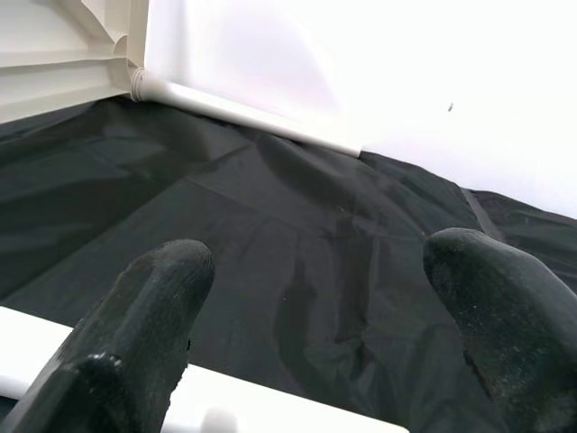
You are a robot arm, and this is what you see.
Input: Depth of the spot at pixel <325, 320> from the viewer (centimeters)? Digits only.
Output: 23.6
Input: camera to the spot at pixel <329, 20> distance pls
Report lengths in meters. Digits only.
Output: 0.527
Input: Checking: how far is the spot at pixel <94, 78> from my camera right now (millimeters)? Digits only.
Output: 465
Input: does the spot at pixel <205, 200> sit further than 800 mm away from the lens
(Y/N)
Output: N
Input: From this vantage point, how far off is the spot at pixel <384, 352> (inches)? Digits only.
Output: 8.8
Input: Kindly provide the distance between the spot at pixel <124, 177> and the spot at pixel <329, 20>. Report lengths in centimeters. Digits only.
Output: 37.9
